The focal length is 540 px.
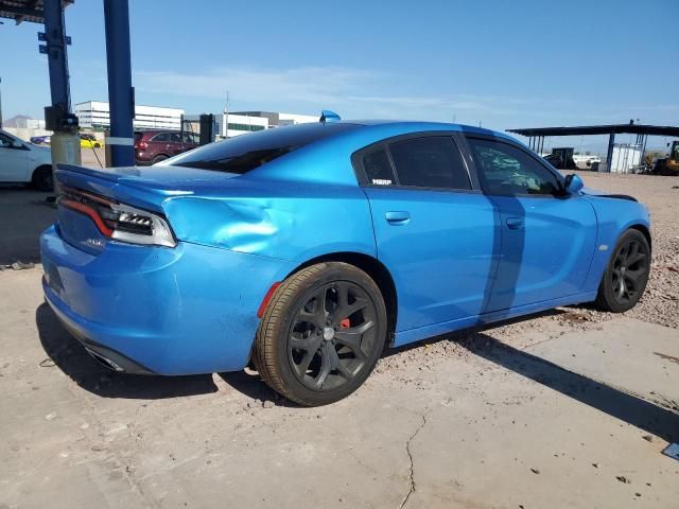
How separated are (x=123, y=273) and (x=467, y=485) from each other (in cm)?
177

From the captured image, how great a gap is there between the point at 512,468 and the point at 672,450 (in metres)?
0.88

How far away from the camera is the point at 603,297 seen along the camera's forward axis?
4715mm

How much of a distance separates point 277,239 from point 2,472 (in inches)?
59.8

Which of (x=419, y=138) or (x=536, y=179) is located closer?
(x=419, y=138)

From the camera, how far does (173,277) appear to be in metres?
2.37

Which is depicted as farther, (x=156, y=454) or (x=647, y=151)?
(x=647, y=151)

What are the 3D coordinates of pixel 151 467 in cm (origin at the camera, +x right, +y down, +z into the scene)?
(-82, 93, 237)

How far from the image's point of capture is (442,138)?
11.6 ft

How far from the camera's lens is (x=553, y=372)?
140 inches

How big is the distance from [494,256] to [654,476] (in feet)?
4.99

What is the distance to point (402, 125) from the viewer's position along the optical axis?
340cm

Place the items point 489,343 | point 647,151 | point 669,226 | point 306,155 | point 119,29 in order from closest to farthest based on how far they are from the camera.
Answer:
point 306,155 < point 489,343 < point 119,29 < point 669,226 < point 647,151

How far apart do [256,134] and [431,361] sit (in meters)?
1.97

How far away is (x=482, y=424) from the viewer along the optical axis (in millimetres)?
2859

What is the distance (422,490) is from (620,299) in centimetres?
336

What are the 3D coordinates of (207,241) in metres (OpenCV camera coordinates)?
(-0.59, -0.06, 2.44)

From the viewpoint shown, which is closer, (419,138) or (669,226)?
(419,138)

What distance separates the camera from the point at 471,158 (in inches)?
143

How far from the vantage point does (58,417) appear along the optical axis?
2.73 meters

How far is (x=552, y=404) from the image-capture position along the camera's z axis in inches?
122

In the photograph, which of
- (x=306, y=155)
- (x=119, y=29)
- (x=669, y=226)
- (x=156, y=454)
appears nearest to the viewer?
(x=156, y=454)

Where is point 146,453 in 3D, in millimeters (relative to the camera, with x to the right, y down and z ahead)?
(-873, 902, 2465)
